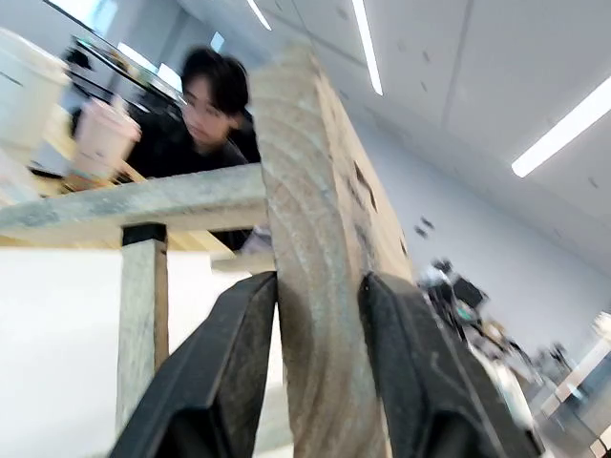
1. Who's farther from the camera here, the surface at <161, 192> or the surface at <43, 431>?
surface at <43, 431>
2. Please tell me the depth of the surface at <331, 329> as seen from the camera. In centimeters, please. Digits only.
8.7
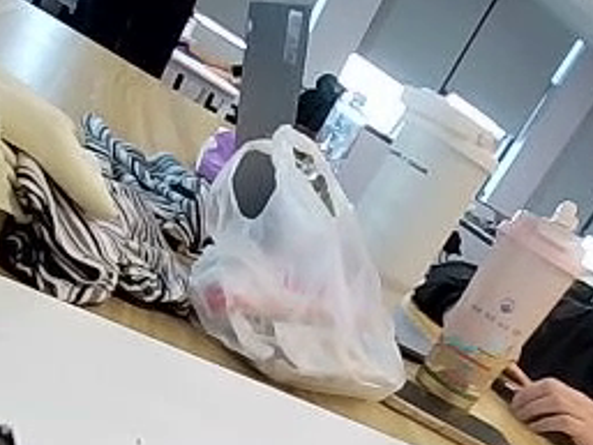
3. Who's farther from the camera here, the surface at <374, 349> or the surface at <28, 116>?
surface at <374, 349>
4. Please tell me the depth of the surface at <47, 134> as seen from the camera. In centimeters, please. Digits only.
41.3
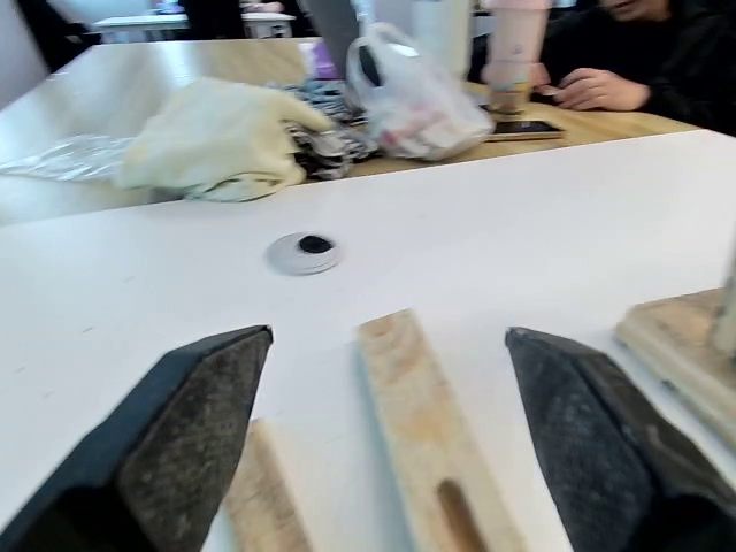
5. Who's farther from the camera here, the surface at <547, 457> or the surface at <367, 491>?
surface at <367, 491>
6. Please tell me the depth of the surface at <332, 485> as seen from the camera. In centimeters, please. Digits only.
14.8
